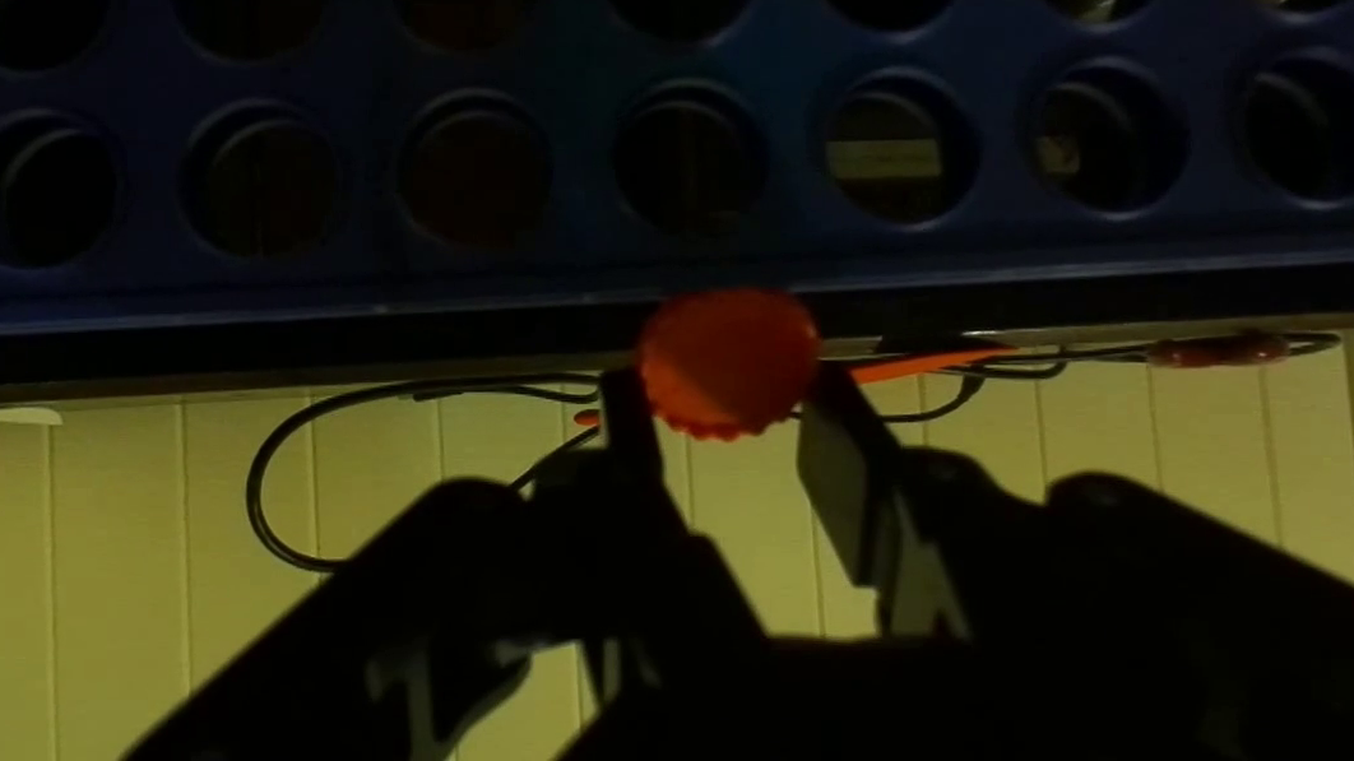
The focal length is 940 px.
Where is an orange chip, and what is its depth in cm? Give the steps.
Position in the image: (727, 355)
Edges: (640, 377), (820, 351)
Size in pixels = √((820 - 640)² + (377 - 351)²) = 182 px
Actual size ≈ 3.1 cm
Distance = focal length × actual size / size in pixels = 940 × 3.1 / 182 = 16.0 cm
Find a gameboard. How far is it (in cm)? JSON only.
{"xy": [574, 72], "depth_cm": 15.4}
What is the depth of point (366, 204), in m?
0.15
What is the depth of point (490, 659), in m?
0.12
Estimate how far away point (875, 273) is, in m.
0.15
